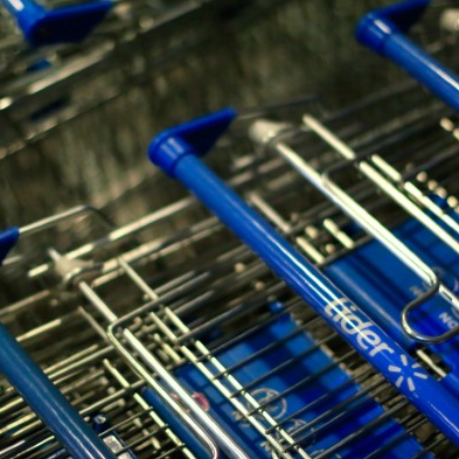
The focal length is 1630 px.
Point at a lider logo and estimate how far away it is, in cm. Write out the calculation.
Location: (355, 326)
Edges: (329, 303), (391, 352)
Size in pixels = √((391 − 329)² + (352 − 303)²) = 79 px
True size ≈ 7.4 cm
Distance from the camera = focal length × true size / size in pixels = 1630 × 7.4 / 79 = 152.7 cm
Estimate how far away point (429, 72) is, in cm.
173.1
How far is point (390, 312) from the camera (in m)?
1.686
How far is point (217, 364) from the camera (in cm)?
165.9
